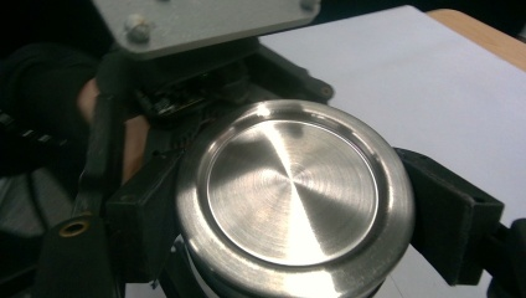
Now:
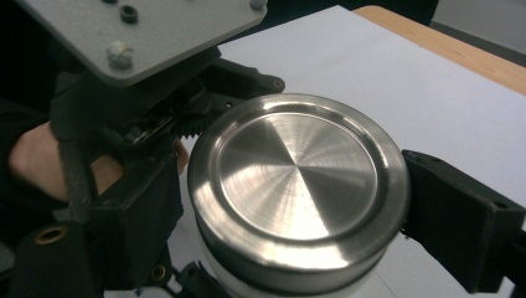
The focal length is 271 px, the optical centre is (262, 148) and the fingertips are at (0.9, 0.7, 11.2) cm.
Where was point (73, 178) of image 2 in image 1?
[98, 130]
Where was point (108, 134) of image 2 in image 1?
[139, 99]
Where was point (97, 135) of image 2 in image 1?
[133, 97]
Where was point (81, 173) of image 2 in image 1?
[106, 128]
